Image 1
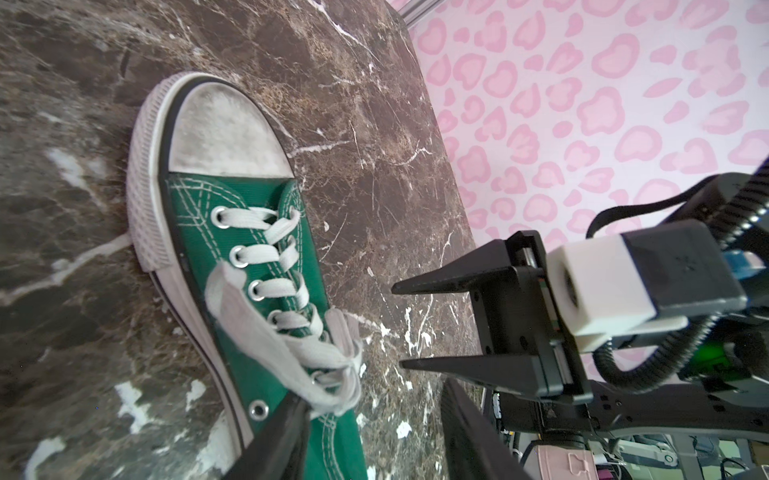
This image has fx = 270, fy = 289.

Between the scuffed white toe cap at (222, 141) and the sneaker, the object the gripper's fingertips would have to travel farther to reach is the scuffed white toe cap.
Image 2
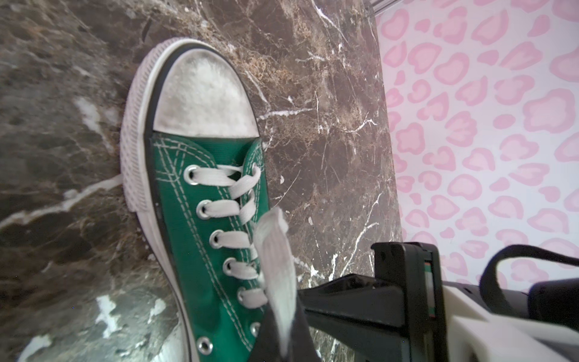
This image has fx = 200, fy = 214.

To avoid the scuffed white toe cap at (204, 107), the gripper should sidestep right.
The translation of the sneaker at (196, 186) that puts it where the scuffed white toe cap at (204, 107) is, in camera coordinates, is 0cm to the right, 4cm up and 0cm forward.
